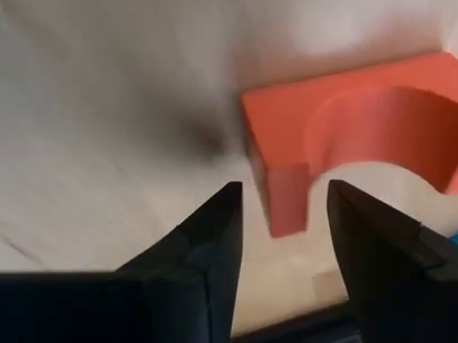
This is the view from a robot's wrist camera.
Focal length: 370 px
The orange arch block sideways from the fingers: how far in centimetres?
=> Right: 3.4 centimetres.
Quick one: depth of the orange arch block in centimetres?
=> Approx. 10.1 centimetres.
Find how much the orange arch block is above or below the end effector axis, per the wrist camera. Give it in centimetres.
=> Up: 2.8 centimetres.
